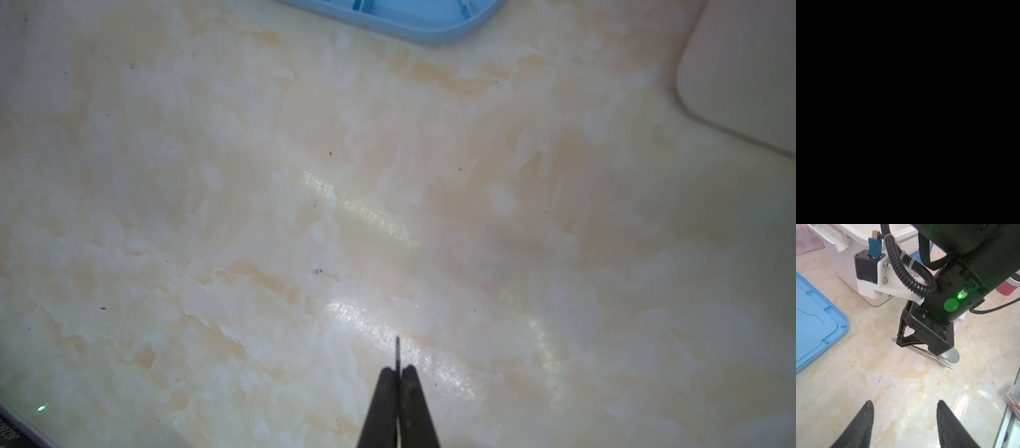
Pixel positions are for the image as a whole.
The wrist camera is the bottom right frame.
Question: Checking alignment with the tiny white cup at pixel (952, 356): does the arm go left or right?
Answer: right

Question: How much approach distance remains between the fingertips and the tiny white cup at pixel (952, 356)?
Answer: 17 cm

